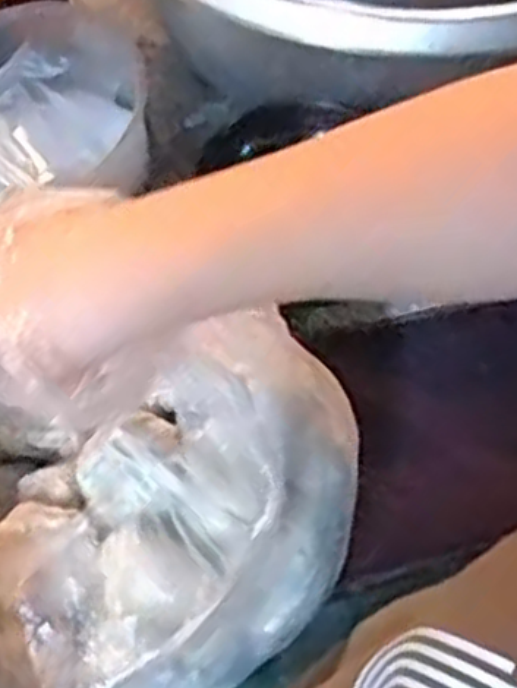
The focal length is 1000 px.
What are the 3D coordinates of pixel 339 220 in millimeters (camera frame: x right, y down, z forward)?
(33, -51, 406)

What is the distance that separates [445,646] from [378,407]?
0.328 m

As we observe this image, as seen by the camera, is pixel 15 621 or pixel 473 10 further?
pixel 473 10

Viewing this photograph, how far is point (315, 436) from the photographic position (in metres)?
0.458

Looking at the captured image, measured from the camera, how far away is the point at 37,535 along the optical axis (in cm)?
43.5

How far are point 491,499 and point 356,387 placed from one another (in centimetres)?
10.3

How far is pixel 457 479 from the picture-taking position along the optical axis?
0.596 metres

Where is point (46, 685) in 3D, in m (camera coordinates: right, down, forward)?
(-0.083, 0.131, 0.405)

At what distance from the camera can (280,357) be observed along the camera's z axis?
453 millimetres

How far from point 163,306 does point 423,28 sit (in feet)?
0.679

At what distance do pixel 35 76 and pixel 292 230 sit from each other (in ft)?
0.950

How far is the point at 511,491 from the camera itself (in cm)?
59.5

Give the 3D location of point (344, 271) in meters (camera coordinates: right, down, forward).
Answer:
(0.035, -0.031, 0.412)

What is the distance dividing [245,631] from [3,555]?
11.6cm

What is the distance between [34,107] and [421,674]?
44.5 centimetres

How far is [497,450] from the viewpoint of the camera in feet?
1.936

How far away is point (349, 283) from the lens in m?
0.413

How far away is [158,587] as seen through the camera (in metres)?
0.416

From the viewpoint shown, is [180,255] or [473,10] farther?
[473,10]

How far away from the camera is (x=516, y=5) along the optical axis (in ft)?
1.611

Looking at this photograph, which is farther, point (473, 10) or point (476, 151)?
point (473, 10)
